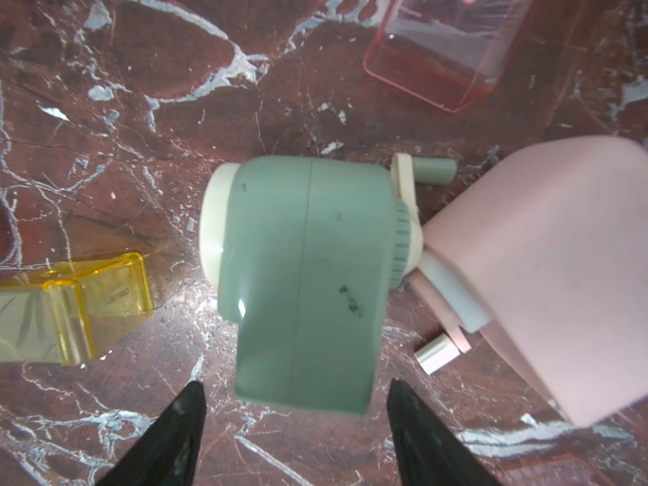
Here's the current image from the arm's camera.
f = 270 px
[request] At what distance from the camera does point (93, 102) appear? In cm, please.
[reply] about 12.6 centimetres
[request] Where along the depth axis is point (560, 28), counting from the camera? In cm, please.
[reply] about 13.0 centimetres
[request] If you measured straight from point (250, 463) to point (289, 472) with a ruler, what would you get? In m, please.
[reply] about 0.026 metres
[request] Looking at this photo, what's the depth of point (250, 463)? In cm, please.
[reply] about 17.2 centimetres
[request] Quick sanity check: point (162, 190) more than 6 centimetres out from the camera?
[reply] yes
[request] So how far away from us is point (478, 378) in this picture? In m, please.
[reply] about 0.164 metres
